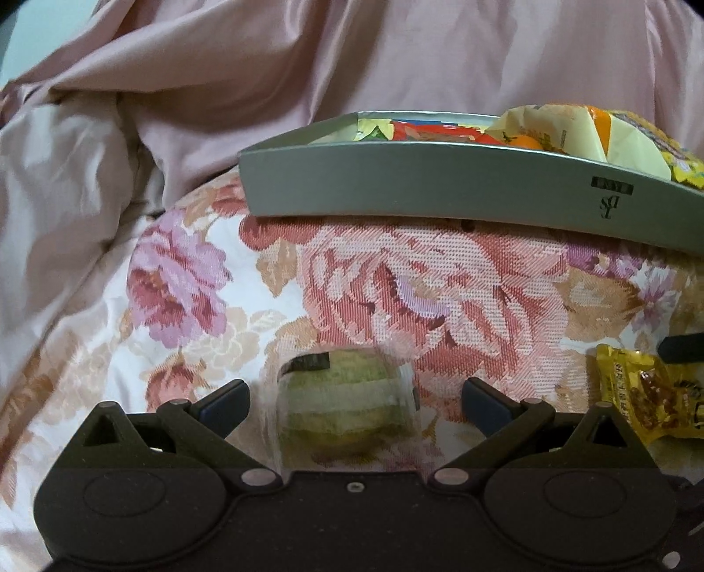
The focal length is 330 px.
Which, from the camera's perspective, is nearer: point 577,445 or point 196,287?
point 577,445

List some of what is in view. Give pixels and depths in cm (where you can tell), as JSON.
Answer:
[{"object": "red packet", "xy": [431, 132]}, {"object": "floral cushion", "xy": [440, 299], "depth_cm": 16.4}]

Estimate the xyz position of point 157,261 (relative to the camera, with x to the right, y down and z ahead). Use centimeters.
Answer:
(-13.3, -2.8, 19.2)

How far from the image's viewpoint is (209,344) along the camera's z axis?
0.180 metres

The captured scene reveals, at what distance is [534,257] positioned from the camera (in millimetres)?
146

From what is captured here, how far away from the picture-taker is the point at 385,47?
1.130 ft

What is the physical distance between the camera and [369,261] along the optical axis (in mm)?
169

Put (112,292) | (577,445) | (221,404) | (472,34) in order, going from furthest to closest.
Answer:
(472,34) > (112,292) > (221,404) > (577,445)

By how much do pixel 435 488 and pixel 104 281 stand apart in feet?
0.979

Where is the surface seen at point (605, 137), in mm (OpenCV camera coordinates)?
(121, -80, 109)

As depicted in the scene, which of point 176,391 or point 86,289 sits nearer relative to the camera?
point 176,391

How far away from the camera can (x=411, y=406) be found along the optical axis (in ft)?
0.441

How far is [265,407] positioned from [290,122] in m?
0.314

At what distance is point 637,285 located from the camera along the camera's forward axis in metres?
0.133

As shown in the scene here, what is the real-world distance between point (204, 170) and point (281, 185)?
0.181 meters

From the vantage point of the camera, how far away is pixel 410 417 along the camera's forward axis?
13.2 cm

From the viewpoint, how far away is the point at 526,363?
0.149m

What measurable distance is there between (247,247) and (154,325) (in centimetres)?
7.6
